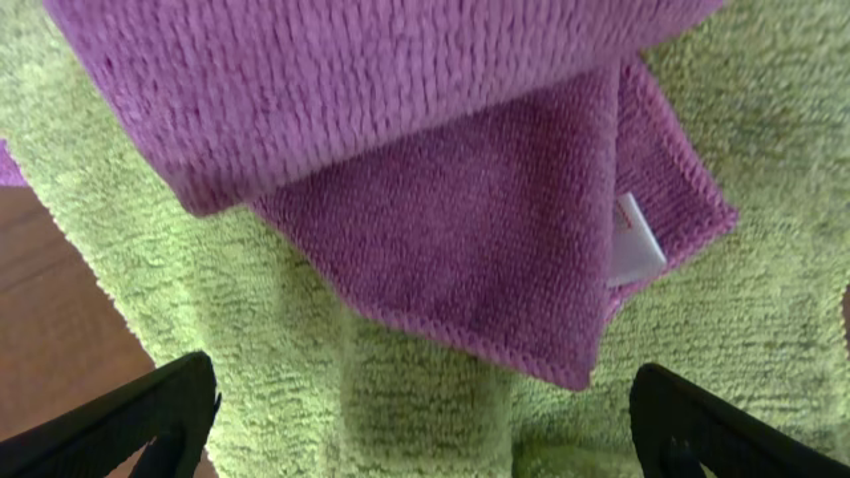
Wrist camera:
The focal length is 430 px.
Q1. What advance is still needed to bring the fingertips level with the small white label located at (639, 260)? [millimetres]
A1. 16 millimetres

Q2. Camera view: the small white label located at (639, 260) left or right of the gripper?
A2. right

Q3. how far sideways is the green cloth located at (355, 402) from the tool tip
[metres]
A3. left: 0.015 metres

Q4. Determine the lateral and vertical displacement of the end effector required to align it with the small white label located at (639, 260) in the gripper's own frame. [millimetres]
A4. right: 50 millimetres, up: 25 millimetres

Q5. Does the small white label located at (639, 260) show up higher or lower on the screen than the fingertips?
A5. higher

